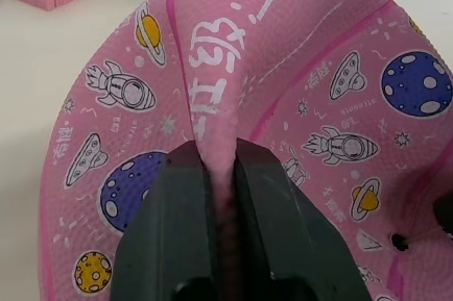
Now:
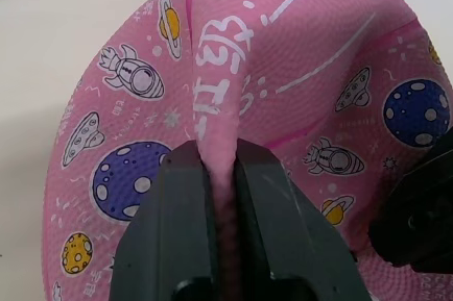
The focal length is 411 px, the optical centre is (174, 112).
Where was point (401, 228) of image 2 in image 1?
moved
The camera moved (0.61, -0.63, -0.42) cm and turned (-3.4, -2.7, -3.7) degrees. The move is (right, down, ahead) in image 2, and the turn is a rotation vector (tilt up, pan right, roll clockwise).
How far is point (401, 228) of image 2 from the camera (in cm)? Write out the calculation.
In image 1: it moved, so can't triangulate
Depth ≈ 13.8 cm
